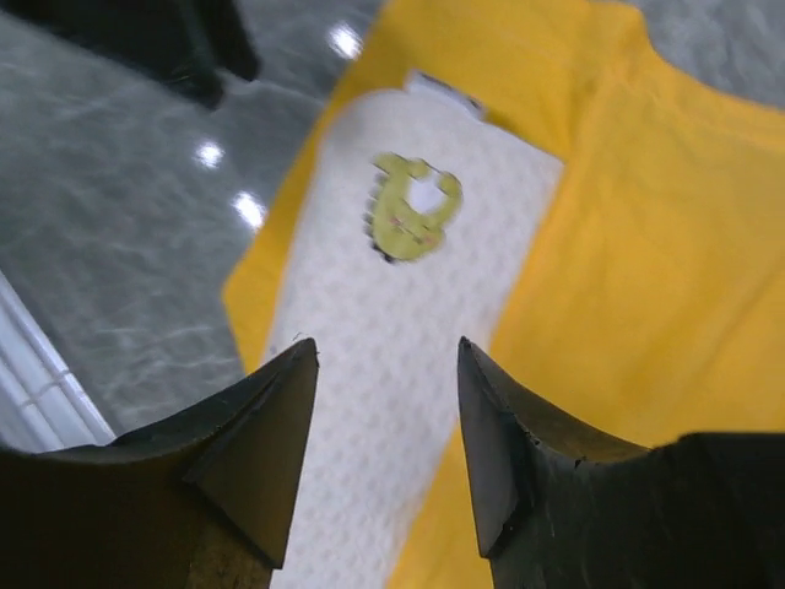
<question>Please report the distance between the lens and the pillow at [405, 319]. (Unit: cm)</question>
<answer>28.0</answer>
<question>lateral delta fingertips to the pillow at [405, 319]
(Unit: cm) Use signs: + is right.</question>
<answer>+0.6</answer>
